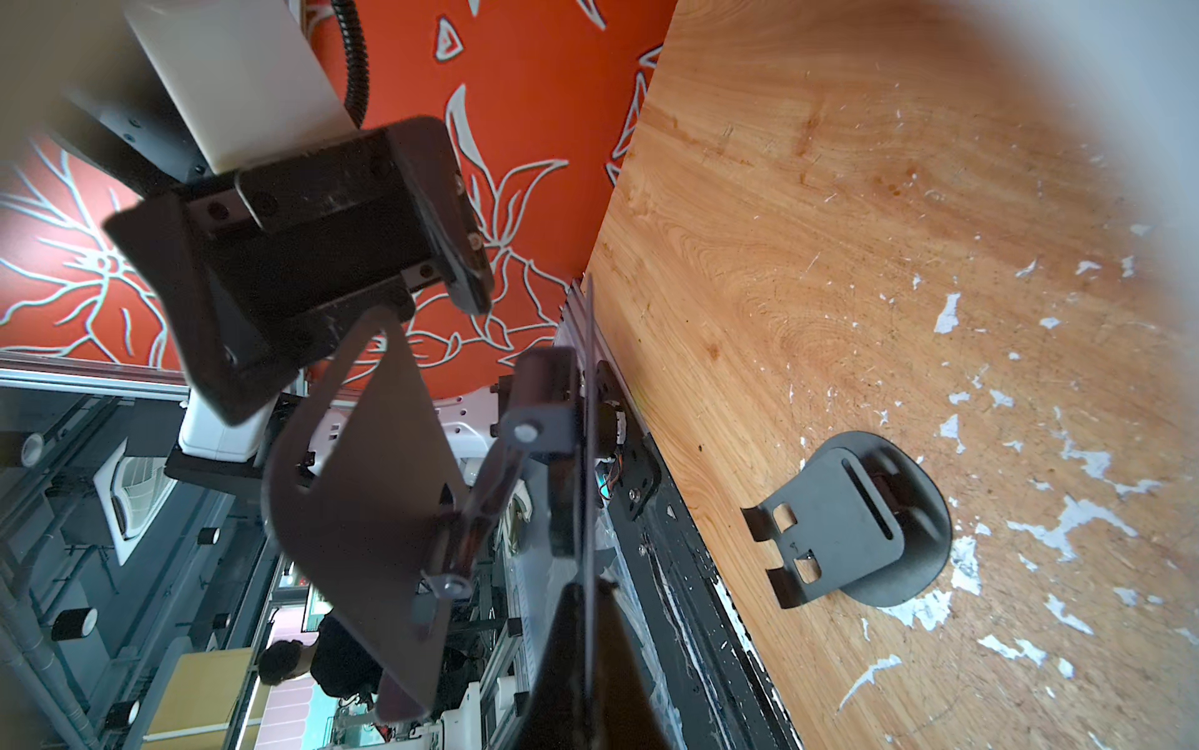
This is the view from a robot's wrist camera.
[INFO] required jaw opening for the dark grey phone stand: 9.1 centimetres
